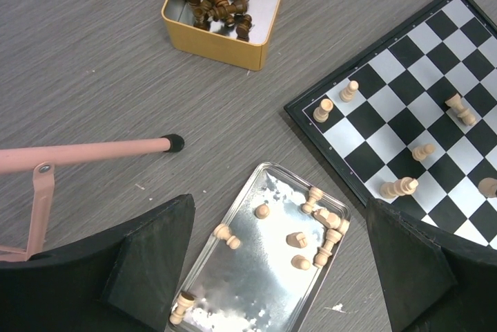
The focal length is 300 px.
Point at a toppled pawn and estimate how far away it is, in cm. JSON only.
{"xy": [315, 193], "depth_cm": 32.3}
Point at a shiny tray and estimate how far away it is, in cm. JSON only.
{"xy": [252, 292], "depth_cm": 30.8}
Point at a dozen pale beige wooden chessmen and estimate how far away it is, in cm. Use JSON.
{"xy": [222, 232], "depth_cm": 30.1}
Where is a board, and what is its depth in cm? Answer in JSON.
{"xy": [446, 55], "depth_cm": 38.3}
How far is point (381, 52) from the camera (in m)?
0.371
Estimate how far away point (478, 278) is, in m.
0.064
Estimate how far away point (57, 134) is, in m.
0.316
